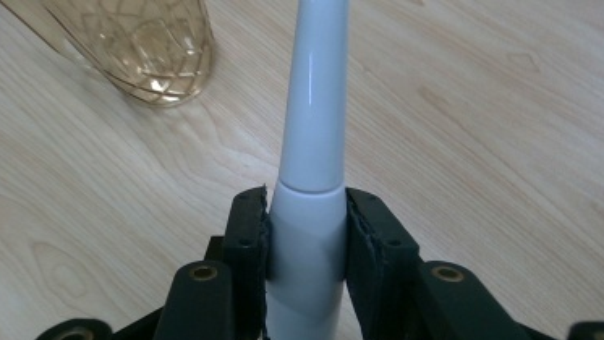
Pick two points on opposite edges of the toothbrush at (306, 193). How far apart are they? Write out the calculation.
Physical span: about 1.7 cm
Edges: (275, 192), (344, 195)
Span in the image = sqrt((344 - 275)^2 + (195 - 192)^2) = 69 px
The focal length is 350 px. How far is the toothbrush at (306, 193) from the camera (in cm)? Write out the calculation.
Distance = focal length * physical span / span in the image = 350 * 1.7 / 69 = 8.6 cm
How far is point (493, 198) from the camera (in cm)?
20.3
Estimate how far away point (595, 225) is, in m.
0.20
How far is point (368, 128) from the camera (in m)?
0.22
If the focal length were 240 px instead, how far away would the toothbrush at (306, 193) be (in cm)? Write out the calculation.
Distance = focal length * physical span / span in the image = 240 * 1.7 / 69 = 5.9 cm
